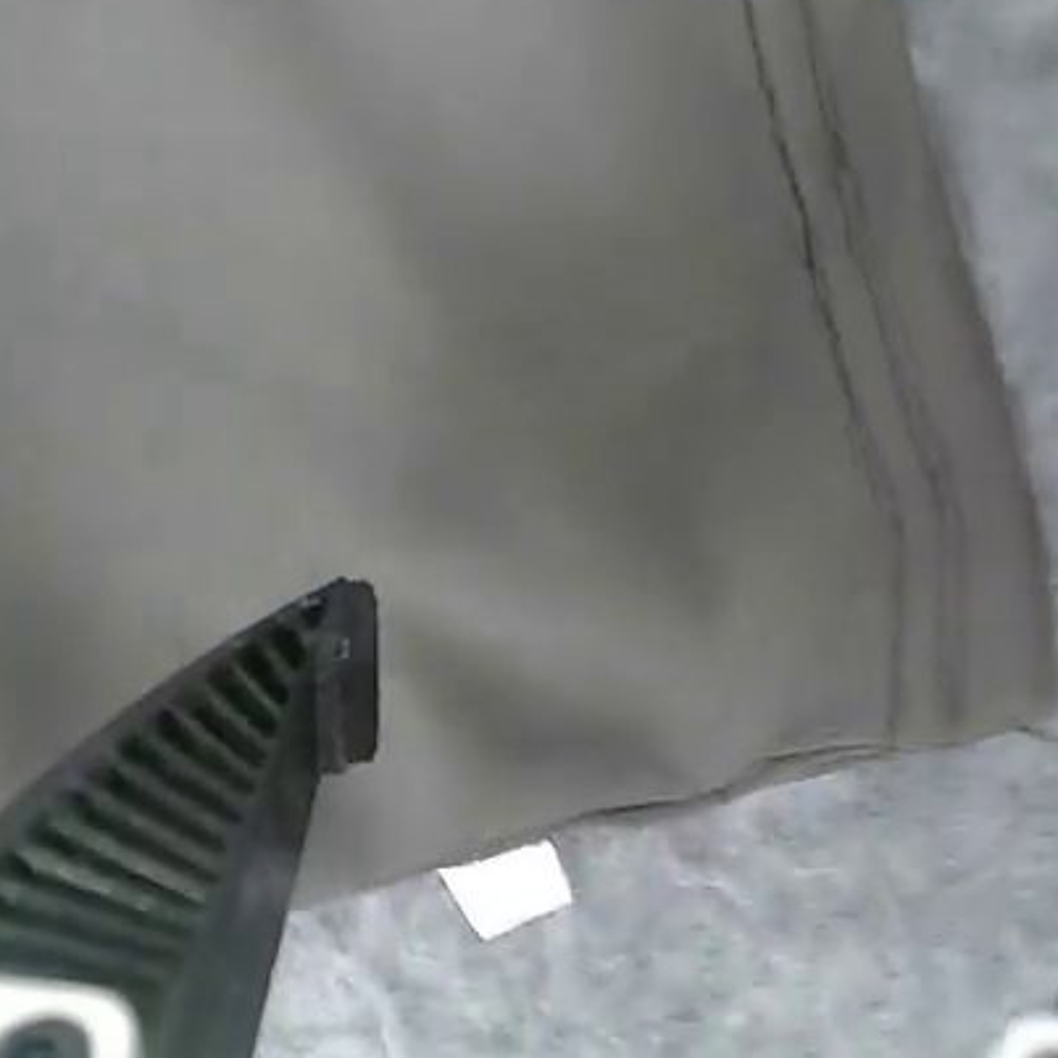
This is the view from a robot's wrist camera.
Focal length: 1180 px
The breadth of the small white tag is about 1.1 centimetres.
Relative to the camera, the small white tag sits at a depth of 17.2 centimetres.
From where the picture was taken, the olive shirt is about 16.6 centimetres away.
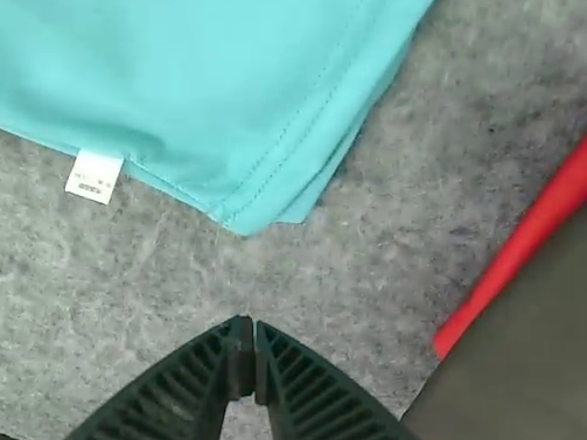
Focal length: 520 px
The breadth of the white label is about 1.6 centimetres.
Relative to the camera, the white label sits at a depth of 18.9 centimetres.
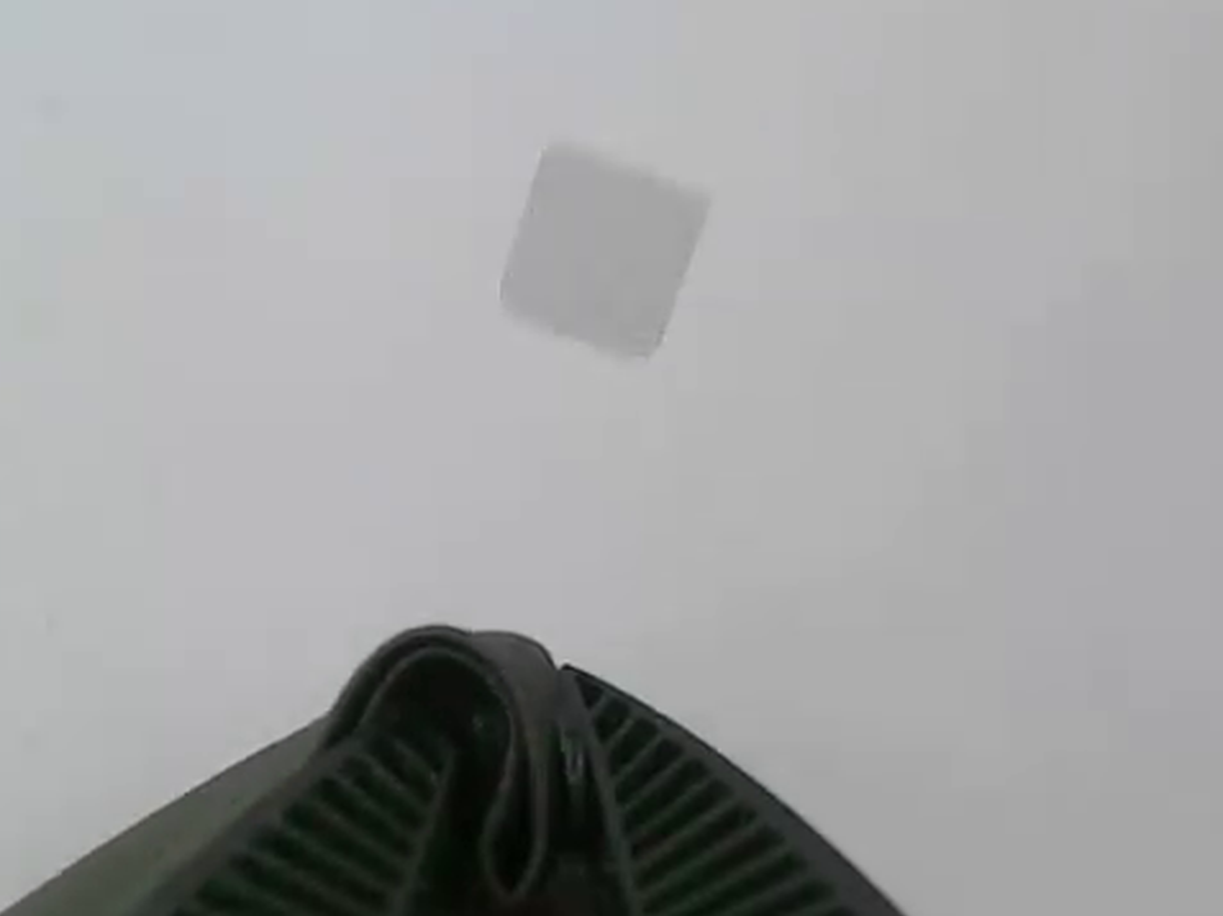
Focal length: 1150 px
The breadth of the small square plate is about 5.8 centimetres.
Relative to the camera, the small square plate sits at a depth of 38.5 centimetres.
